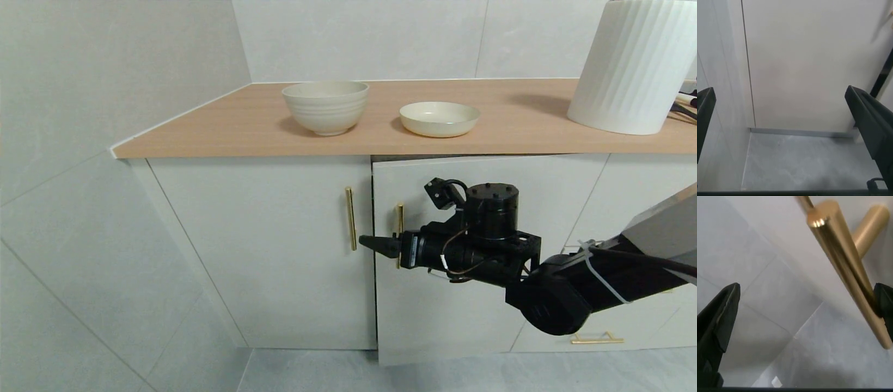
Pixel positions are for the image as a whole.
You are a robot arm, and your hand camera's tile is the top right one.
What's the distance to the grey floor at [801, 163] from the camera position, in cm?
75.0

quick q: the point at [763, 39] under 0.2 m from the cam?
No.

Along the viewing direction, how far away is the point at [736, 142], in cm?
52.6

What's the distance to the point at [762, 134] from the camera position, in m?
0.822

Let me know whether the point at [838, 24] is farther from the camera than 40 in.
No.

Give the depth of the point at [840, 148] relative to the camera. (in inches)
32.5

